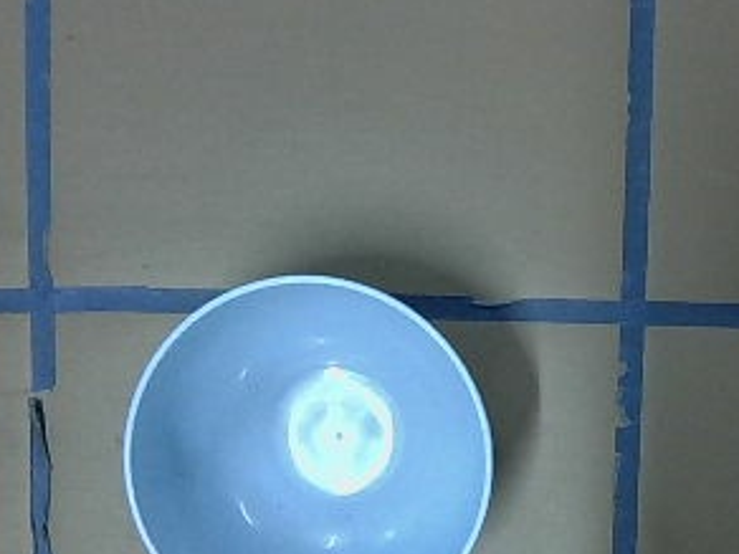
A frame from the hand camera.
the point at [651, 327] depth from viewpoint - 46cm.
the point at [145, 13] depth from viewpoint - 49cm.
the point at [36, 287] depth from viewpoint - 51cm.
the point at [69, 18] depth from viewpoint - 50cm.
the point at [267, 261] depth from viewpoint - 49cm.
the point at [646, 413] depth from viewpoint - 47cm.
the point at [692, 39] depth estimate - 46cm.
